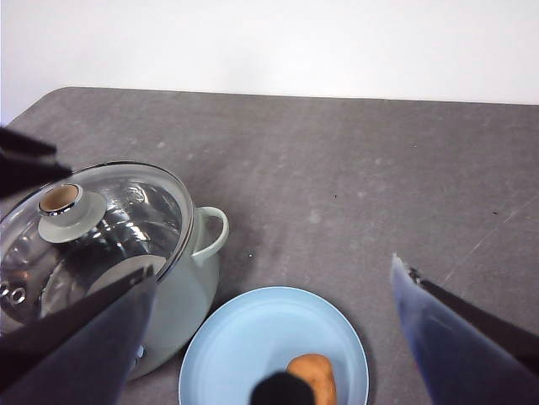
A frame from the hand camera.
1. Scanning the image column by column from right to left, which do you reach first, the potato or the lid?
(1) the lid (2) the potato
2
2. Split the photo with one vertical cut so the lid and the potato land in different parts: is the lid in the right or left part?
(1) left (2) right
1
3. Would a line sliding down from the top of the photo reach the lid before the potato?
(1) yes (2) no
1
